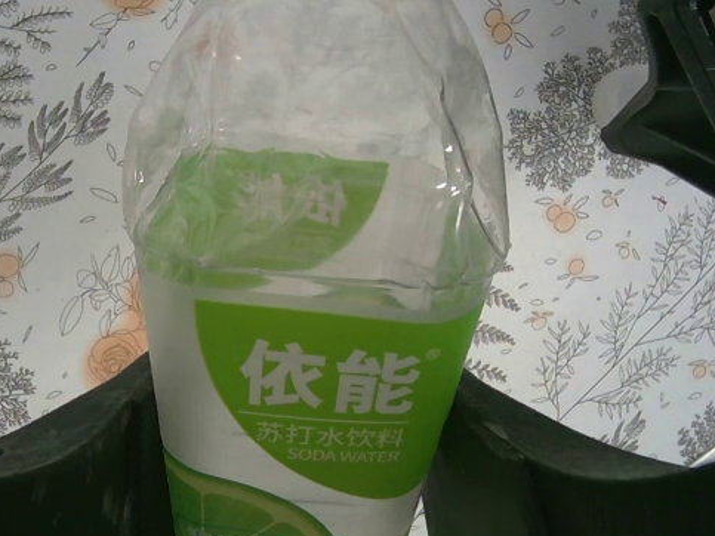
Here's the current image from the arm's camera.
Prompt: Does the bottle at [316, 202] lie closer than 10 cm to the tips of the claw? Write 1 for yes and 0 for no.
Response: 1

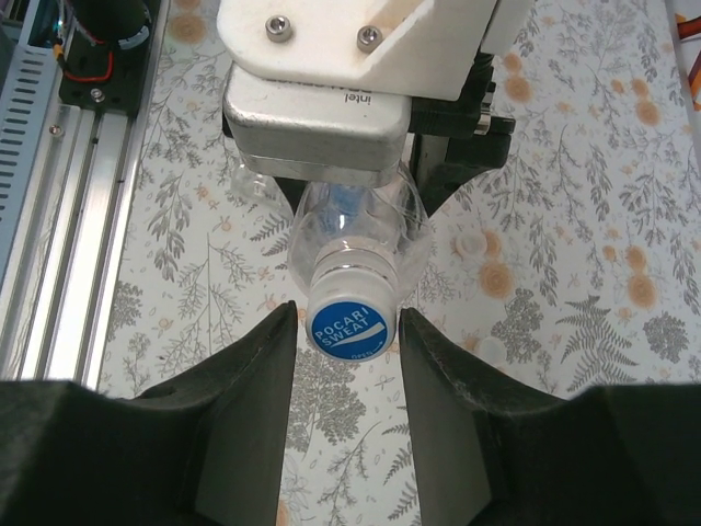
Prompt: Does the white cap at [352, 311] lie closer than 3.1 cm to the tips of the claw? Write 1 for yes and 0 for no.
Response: 1

